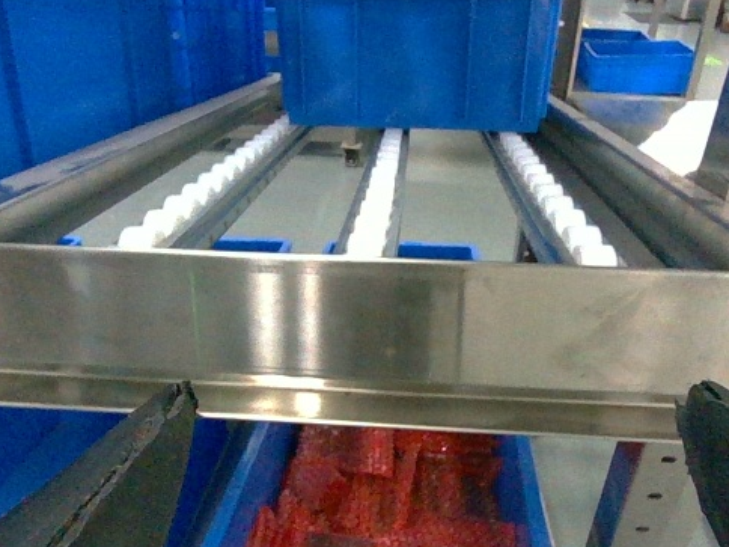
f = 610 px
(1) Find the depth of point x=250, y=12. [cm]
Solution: 101 cm
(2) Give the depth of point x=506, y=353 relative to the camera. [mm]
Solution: 294 mm
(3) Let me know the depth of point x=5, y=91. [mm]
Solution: 446 mm
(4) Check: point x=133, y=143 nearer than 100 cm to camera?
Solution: Yes
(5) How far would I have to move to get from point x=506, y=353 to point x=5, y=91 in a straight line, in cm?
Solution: 41 cm
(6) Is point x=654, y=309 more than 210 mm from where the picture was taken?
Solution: Yes
